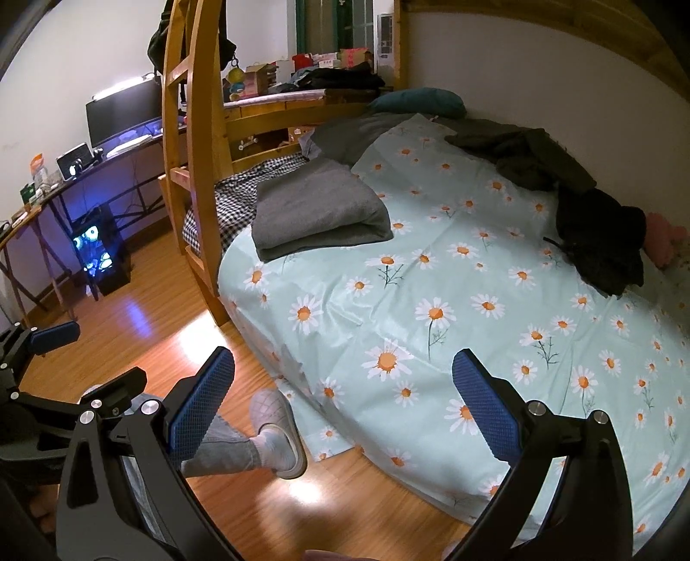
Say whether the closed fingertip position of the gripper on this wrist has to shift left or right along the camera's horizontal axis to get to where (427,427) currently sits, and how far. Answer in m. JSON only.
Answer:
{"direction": "right", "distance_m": 0.105}

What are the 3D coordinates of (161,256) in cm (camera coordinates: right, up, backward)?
(-112.8, 14.3, -135.9)

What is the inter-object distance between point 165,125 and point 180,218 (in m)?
0.277

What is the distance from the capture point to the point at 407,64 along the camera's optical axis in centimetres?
111.9

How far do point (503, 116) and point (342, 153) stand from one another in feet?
2.924

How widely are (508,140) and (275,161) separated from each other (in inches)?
30.47

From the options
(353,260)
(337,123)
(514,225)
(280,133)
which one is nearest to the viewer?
(353,260)

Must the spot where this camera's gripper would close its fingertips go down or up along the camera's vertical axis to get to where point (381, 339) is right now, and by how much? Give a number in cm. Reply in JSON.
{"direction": "down", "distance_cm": 4.8}

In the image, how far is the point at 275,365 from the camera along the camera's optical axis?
507 mm

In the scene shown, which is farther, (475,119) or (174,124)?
(475,119)

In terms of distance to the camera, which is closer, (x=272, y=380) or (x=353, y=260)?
(x=353, y=260)

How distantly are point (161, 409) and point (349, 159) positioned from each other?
84.4cm

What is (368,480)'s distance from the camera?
561 millimetres

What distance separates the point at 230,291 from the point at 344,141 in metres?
0.615

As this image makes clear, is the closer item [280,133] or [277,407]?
[277,407]

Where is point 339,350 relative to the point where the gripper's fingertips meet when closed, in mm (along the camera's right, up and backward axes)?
(-11, -66, -251)

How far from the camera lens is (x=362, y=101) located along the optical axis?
1126 mm

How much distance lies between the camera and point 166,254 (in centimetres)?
137.4

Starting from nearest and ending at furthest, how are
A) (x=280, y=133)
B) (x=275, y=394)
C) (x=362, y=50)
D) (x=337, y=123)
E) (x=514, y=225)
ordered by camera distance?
(x=514, y=225) → (x=275, y=394) → (x=337, y=123) → (x=362, y=50) → (x=280, y=133)

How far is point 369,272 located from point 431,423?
25.4 cm

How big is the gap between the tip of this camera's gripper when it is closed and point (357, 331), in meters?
0.257

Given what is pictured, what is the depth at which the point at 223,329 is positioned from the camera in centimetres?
96.9

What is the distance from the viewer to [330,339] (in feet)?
1.275

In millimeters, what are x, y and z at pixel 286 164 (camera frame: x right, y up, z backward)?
(-206, 401, -856)

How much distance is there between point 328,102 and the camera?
1015 mm

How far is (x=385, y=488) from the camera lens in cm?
54.0

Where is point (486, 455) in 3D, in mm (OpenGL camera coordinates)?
(174, -217, -244)
